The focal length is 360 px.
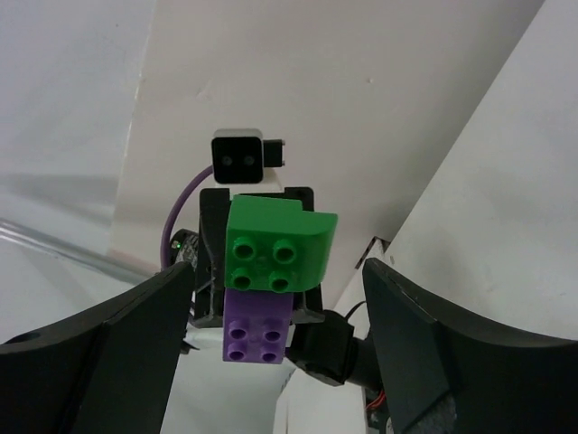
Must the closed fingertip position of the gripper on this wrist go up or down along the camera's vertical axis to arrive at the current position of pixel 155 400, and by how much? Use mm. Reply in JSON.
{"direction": "down", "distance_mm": 35}

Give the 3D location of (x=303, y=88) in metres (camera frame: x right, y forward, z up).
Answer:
(0.023, 0.620, 0.229)

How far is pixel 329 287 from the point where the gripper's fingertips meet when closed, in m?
0.704

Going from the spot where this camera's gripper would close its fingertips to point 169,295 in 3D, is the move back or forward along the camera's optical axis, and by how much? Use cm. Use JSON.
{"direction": "back", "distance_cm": 3.0}

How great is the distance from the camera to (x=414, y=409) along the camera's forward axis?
89 millimetres

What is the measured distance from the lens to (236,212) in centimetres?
15.0

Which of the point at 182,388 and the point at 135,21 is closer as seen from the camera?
the point at 135,21

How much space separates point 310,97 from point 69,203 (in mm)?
607

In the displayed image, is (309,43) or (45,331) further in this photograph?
(309,43)

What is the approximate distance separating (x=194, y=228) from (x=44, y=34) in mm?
451

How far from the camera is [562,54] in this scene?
1.341ft

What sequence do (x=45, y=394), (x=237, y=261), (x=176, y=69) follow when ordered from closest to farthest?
(x=45, y=394) → (x=237, y=261) → (x=176, y=69)

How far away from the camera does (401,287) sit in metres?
0.105

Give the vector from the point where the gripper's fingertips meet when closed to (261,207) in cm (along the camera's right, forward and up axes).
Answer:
(-0.7, 0.5, 2.4)

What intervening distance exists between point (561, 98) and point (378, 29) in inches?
11.81

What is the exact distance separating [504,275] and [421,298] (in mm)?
330

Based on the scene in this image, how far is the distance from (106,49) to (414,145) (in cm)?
60.2

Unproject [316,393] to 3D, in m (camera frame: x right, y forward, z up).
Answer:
(0.056, 0.762, -0.374)

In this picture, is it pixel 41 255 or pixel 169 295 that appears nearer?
pixel 169 295

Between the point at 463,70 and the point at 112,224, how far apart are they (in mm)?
742

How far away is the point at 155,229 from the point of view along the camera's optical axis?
30.07 inches

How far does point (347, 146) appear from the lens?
2.193 feet

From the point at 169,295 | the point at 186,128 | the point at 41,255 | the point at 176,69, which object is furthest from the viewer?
the point at 41,255

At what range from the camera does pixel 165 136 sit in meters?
0.666

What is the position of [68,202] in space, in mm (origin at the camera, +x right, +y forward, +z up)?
(-514, 818, 40)

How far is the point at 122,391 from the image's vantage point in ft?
0.281

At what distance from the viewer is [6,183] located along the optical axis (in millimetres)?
806
